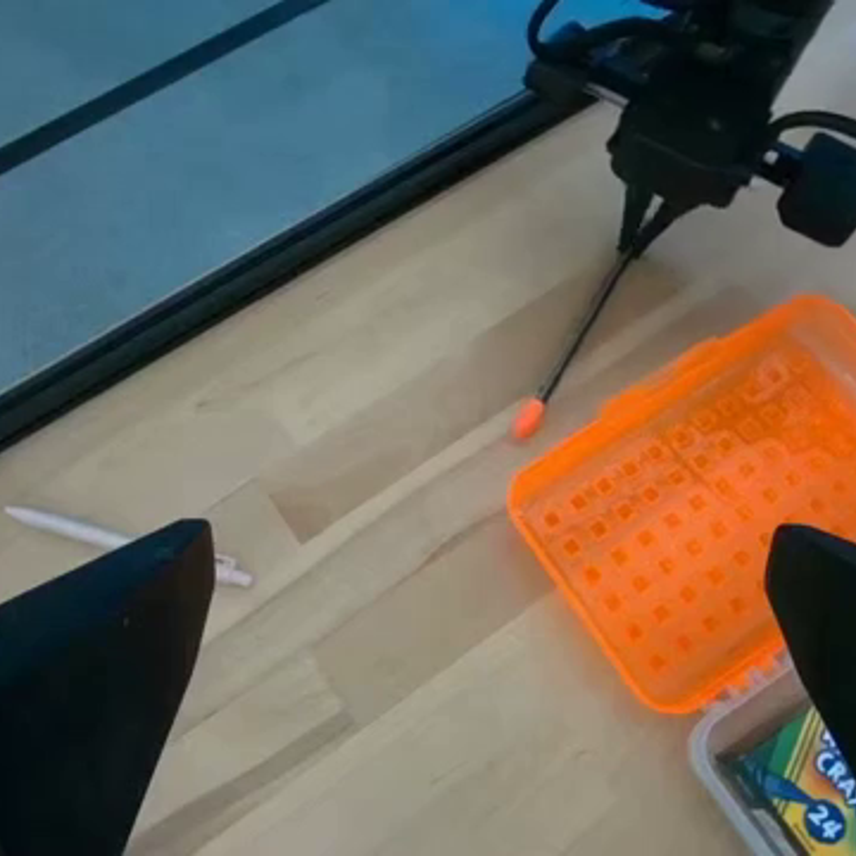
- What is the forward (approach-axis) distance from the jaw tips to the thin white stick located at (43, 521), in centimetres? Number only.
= 27.3
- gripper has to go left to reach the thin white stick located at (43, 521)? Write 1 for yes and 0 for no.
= 1
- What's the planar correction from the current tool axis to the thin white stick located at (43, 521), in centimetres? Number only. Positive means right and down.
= -21.2, 12.8
